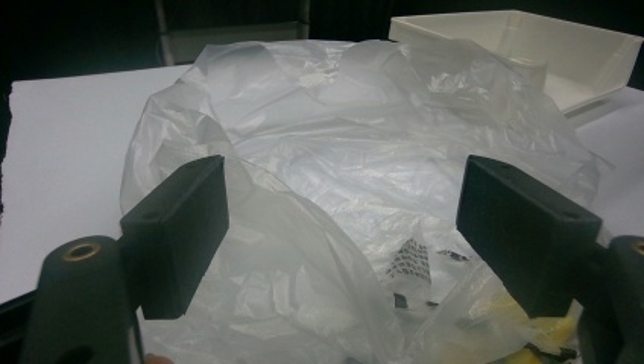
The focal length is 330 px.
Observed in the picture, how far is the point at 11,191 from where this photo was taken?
233 mm

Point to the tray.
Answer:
[532, 53]

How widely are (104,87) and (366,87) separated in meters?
0.303

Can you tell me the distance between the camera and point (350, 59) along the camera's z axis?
0.921ft

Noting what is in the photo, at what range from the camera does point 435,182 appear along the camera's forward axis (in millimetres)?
275

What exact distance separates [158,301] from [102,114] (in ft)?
1.075

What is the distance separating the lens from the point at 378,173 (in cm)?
27.9

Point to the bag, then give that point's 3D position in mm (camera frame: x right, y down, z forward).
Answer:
(342, 173), at (17, -7, 275)

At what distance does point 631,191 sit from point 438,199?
0.191m

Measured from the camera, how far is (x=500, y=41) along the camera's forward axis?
58.0 centimetres

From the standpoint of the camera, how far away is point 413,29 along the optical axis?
1.320ft

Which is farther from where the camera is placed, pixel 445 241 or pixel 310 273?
pixel 445 241

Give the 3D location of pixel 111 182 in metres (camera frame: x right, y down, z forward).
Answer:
(-0.160, 0.000, 0.248)

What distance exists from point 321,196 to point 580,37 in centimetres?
50.1

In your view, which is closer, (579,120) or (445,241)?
(445,241)

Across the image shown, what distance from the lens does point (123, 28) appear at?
1453 millimetres

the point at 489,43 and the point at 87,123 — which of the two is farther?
the point at 489,43

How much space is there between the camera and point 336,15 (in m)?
1.646

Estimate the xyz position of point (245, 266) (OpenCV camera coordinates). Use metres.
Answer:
(-0.032, 0.034, 0.135)
